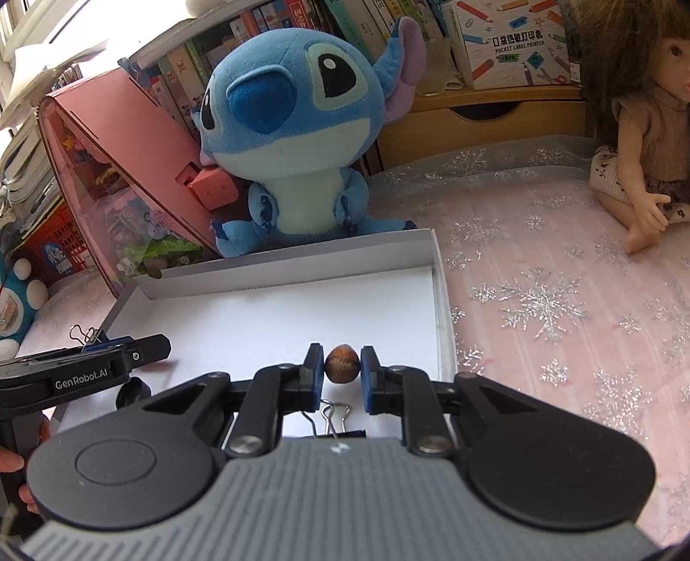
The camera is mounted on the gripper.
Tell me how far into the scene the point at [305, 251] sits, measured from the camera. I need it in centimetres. 23.6cm
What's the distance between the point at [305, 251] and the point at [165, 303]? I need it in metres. 0.171m
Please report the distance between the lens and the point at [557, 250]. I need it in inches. 7.9in
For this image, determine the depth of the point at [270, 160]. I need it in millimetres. 209mm
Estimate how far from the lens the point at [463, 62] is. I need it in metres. 0.253m
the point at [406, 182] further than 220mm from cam yes
